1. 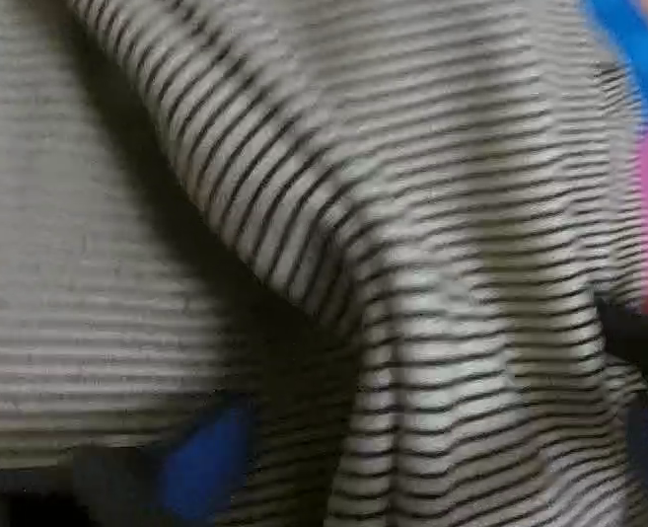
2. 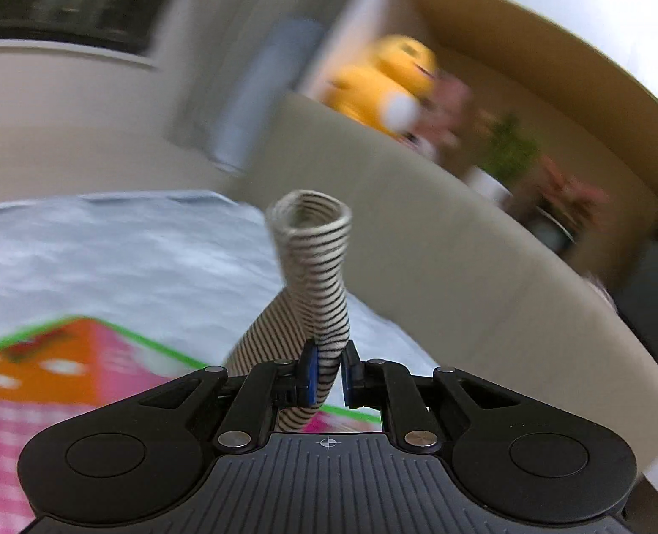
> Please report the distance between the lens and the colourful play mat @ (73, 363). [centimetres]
About 22.9 centimetres from the camera.
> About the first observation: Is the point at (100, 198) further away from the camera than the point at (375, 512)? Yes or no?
yes
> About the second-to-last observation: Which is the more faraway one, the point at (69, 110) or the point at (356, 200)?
The point at (69, 110) is the more distant one.
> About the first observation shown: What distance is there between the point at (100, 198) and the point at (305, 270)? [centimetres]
5.0 centimetres
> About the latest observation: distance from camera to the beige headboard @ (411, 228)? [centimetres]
62.0 centimetres or so.
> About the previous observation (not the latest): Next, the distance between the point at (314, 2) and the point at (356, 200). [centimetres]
It comes to 5.4 centimetres.
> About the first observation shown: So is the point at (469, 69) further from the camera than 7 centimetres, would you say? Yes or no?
yes
